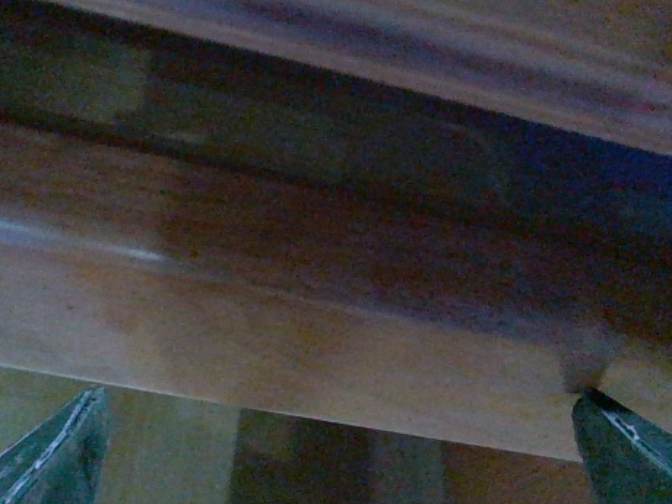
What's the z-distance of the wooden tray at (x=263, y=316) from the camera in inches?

approximately 3.4 in

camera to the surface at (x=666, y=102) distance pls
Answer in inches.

approximately 2.6 in

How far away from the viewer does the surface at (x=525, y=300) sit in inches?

approximately 3.7 in

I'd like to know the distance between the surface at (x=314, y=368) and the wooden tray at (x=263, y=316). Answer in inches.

approximately 0.6 in

